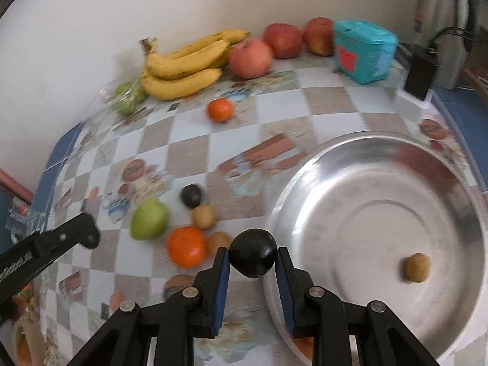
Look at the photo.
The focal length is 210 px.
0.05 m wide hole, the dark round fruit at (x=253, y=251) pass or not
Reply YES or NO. YES
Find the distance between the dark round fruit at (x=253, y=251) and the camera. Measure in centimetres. 11.3 cm
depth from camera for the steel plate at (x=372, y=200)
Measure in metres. 0.181 m
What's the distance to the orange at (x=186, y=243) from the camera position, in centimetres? 17.8 cm
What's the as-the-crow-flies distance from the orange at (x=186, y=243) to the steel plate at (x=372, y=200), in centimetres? 18.3 cm
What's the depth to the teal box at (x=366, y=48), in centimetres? 18.8 cm
